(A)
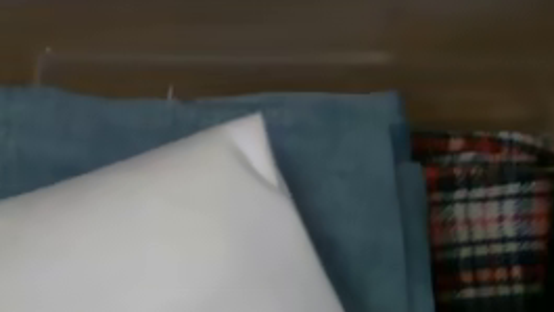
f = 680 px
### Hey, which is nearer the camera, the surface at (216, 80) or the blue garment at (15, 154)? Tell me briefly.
Looks like the blue garment at (15, 154).

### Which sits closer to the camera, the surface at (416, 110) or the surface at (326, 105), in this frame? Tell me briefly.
The surface at (326, 105).

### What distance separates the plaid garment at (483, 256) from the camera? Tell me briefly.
The plaid garment at (483, 256) sits about 25.0 cm away.

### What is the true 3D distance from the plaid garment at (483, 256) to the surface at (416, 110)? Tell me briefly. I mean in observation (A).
I'd say 5.9 cm.

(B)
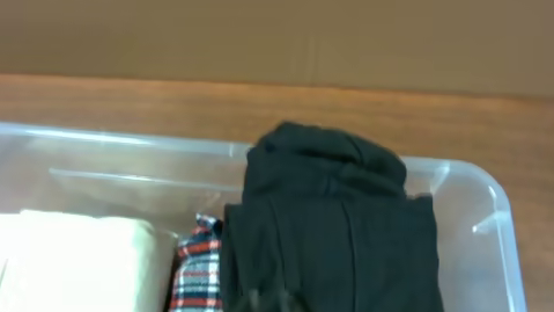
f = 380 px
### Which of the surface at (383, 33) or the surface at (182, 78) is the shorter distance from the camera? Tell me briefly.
Closer: the surface at (383, 33)

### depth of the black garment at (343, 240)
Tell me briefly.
17.5 cm.

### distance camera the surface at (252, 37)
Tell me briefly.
36.6 cm.

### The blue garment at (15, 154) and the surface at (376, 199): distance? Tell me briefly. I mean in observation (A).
~9.6 cm

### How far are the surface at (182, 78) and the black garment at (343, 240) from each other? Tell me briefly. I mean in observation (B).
Somewhere around 31.5 cm.

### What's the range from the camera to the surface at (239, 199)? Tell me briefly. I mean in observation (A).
15.8 cm, roughly.

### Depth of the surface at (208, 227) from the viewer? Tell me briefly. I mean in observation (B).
About 26.8 cm.

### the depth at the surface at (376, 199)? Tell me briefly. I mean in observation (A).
Close to 18.7 cm.

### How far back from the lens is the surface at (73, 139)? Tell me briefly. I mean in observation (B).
Roughly 23.0 cm.

